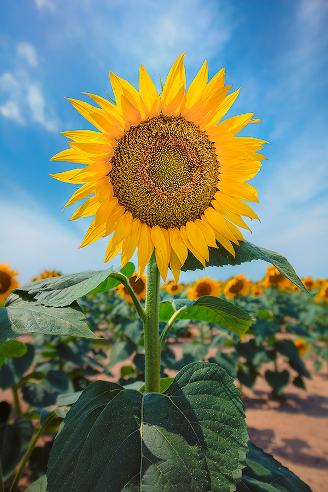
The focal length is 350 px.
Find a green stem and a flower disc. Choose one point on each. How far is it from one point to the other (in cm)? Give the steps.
Green stem: at (152, 328), depth ~ 40.7 cm
Flower disc: at (164, 170), depth ~ 40.4 cm
Gap in the image plane ~ 18.5 cm
Depth gap = 40.7 - 40.4 = 0.3 cm
Total distance = sqrt(gap in the image plane**2 + depth gap**2) = sqrt(18.5**2 + 0.3**2) = 18.5 cm
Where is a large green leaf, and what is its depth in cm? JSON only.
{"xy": [242, 257], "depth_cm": 37.9}
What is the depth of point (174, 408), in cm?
32.0
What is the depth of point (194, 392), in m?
0.326
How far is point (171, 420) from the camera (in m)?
0.308
